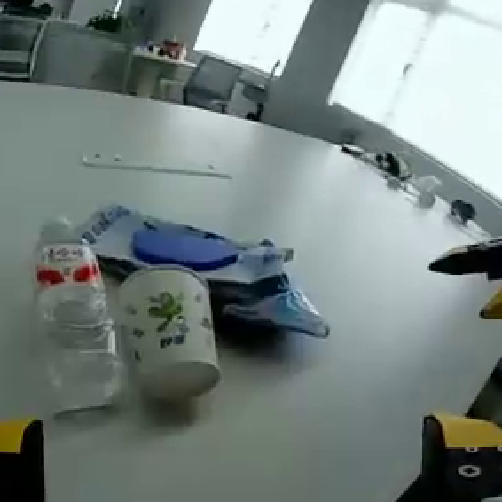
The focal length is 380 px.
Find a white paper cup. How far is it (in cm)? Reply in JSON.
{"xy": [164, 298], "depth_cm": 25.4}
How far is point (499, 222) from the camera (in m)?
1.94
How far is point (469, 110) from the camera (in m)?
2.04
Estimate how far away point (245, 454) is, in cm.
23.5
